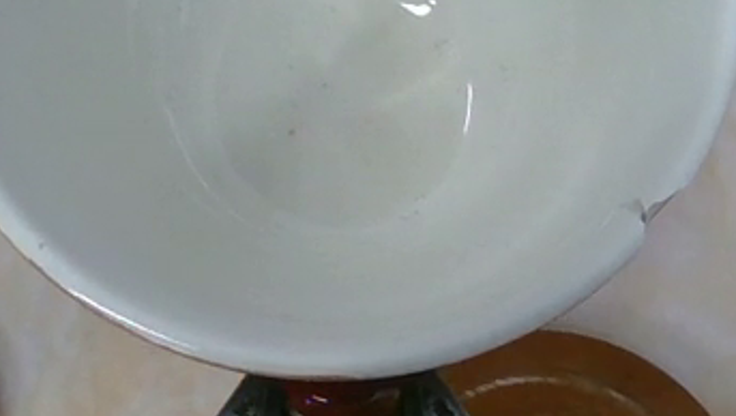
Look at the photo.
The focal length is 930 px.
Query: Quick one: depth of pixel (419, 9) in cm?
Result: 18.2
Query: Along the viewing direction, how far away is pixel (724, 307) in cm?
Result: 26.1
Query: Find which of pixel (157, 121) and pixel (301, 67) lies farther from the camera.
Result: pixel (301, 67)
Query: Please give distance of pixel (724, 307) from pixel (301, 67). Use cm.
Result: 15.2
Query: I'd like the distance from the camera to pixel (43, 28). Use cm.
Result: 13.9
Query: What's the depth to pixel (131, 361) in cm?
Result: 27.2
Query: Checking: how far is pixel (22, 387) from my camera right now in cm?
Result: 27.2
